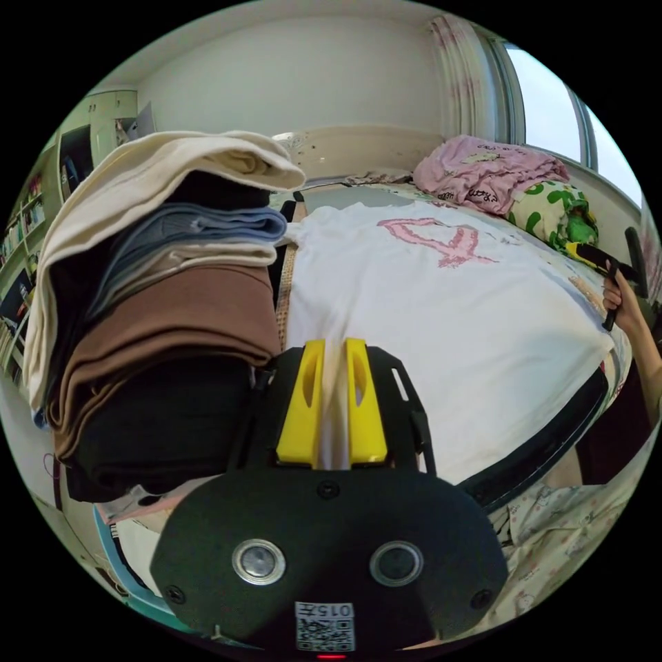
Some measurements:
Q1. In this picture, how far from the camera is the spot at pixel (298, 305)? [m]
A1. Approx. 0.262 m.

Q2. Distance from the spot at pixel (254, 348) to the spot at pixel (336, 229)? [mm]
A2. Approx. 444 mm.

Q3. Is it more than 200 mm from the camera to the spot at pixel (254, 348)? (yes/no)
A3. No.

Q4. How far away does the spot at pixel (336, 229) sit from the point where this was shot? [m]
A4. Approx. 0.452 m.

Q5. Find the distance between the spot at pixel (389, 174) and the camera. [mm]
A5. Approx. 1473 mm.

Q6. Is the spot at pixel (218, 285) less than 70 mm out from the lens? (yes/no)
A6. No.

